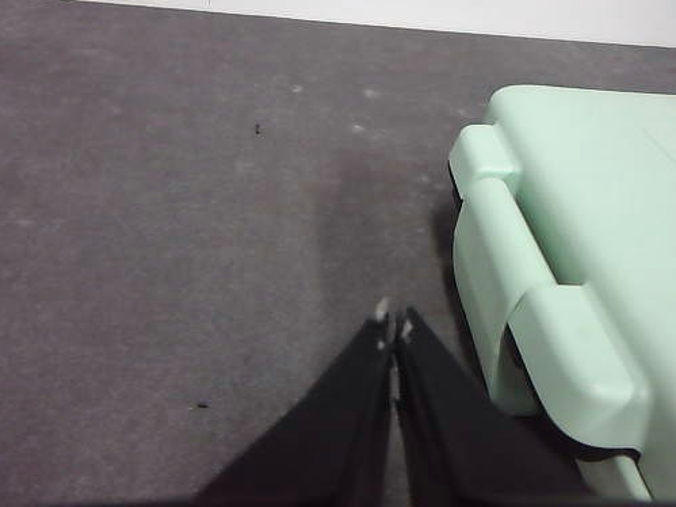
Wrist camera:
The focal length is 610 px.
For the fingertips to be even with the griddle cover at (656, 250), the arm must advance 10 centimeters.
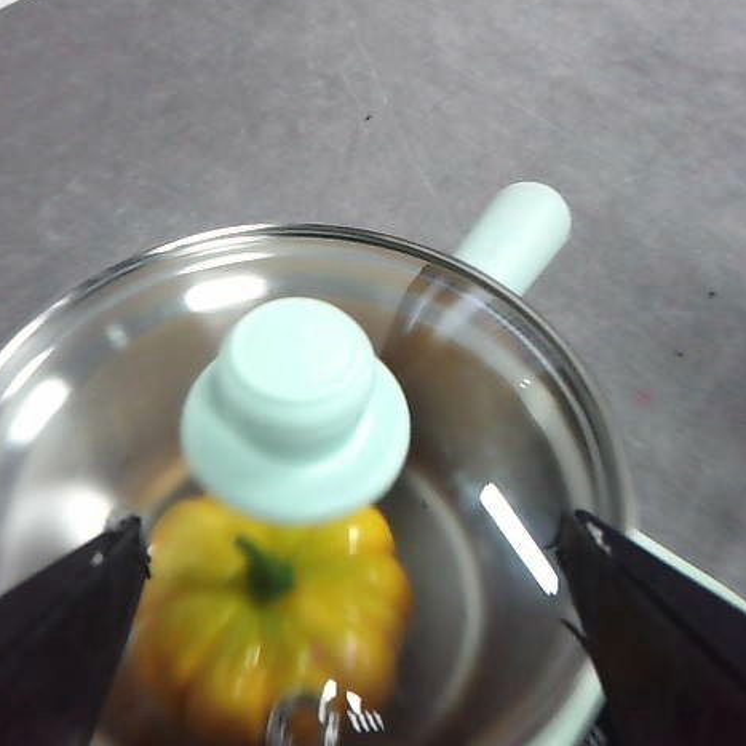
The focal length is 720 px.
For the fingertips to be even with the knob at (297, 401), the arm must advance 2 centimeters.
